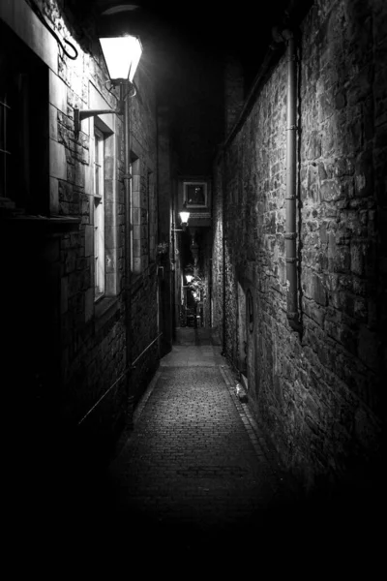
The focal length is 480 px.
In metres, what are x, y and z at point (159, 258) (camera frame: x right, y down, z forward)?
(-0.94, -0.88, 13.19)

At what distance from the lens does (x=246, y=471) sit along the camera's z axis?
5.80 m

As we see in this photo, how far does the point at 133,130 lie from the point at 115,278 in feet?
10.5

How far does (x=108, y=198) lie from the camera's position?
6.64 meters

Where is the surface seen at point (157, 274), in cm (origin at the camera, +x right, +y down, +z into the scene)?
(-92, -40, 1223)

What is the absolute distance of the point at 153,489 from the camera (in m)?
5.34

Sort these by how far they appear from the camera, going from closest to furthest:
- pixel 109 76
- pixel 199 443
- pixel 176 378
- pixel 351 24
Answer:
pixel 351 24
pixel 109 76
pixel 199 443
pixel 176 378

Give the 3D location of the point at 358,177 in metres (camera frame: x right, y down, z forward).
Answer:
(1.10, -0.75, 3.22)

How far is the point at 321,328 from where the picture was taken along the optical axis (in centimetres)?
423

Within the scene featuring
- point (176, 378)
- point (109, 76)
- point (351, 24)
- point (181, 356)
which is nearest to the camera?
point (351, 24)

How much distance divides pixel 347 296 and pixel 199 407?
549cm

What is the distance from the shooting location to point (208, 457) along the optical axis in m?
6.25

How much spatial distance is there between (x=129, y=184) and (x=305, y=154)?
10.7 ft

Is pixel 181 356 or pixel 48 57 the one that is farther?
pixel 181 356

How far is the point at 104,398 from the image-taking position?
6020mm

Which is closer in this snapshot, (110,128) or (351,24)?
(351,24)

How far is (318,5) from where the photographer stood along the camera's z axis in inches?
161

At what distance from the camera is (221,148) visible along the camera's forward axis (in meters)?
13.0

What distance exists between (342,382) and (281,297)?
2314 millimetres

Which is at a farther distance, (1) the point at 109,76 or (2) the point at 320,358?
(1) the point at 109,76

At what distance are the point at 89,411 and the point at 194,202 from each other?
44.3ft

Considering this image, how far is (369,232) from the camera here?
3.05 m

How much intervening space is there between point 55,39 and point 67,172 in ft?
3.56
